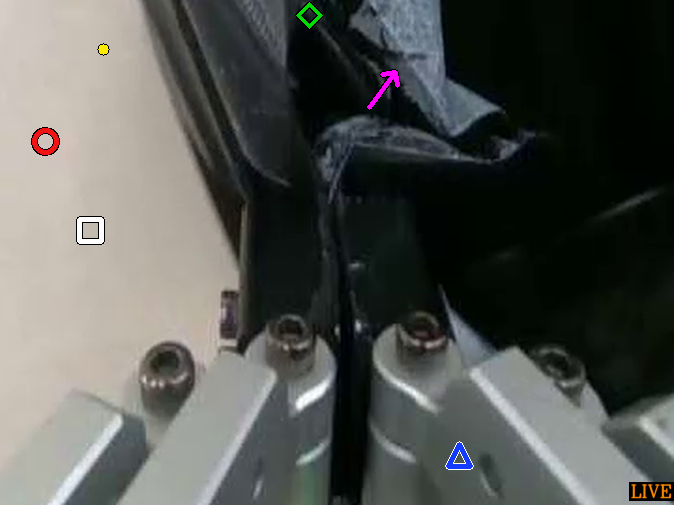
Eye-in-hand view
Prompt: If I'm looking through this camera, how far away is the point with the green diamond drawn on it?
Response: 12.3cm

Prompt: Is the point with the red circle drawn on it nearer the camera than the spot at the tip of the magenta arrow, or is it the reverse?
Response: The spot at the tip of the magenta arrow

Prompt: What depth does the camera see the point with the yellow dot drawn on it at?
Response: 21.0cm

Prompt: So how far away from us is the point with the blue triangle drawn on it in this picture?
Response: 9.0cm

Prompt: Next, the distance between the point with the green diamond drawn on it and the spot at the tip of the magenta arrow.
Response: 2.1cm

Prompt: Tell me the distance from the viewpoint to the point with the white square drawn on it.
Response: 24.5cm

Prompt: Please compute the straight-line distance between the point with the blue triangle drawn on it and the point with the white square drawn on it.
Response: 19.9cm

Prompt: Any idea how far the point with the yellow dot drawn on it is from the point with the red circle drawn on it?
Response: 3.8cm

